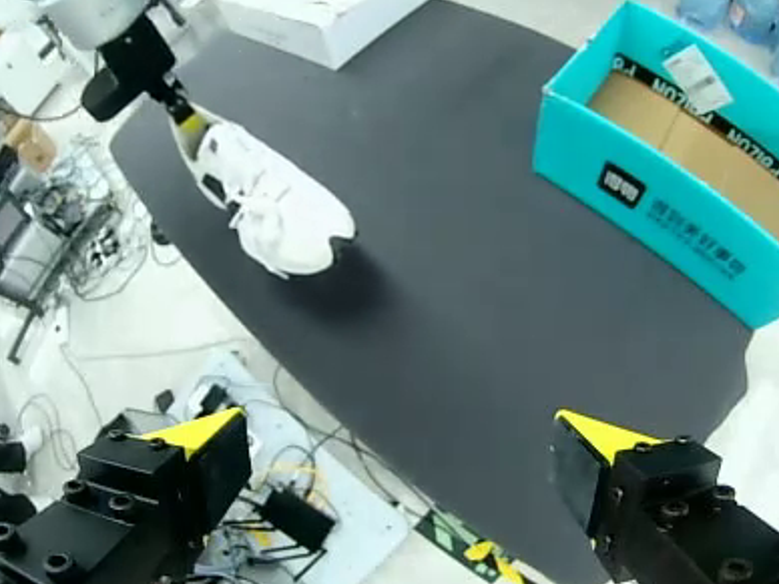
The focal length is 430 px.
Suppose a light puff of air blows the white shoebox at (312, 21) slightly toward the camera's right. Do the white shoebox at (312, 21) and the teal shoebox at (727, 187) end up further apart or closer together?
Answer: closer together
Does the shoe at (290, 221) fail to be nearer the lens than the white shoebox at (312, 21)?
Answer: no
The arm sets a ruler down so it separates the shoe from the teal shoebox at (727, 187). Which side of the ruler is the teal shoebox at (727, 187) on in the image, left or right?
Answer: right
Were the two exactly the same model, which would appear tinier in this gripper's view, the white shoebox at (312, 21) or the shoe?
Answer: the white shoebox
